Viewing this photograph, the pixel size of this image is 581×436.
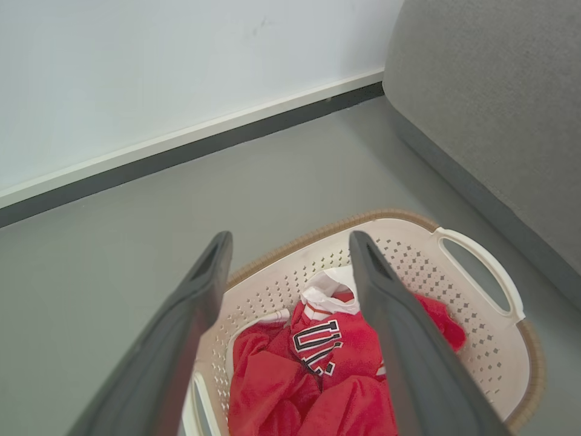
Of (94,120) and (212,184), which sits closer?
(94,120)

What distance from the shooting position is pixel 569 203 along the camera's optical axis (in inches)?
12.36

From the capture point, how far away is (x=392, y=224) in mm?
351

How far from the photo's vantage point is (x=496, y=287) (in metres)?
0.431

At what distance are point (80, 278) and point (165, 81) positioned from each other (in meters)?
0.350

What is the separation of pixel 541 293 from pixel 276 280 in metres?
0.412

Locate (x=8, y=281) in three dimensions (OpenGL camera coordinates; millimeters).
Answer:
(-467, -104, -455)

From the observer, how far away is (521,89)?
12.70 inches

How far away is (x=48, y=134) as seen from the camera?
1.488 feet

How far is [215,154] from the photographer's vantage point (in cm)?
61.1

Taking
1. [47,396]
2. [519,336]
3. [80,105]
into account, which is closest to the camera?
[519,336]

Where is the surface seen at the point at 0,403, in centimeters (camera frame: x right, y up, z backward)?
(-39.1, -25.0, -35.4)

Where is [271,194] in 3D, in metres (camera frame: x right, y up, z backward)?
(-0.034, 0.045, -0.554)

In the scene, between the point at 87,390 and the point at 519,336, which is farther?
the point at 87,390

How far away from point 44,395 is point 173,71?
50.9 centimetres

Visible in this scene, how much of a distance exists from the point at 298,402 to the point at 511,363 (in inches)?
8.29

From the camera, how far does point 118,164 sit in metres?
0.530

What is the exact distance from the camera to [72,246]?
0.493m

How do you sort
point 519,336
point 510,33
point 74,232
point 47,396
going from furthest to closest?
1. point 74,232
2. point 47,396
3. point 510,33
4. point 519,336

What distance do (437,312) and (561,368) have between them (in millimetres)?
205

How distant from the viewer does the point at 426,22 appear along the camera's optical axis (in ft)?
1.329

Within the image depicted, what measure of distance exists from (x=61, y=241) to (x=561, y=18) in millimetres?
751
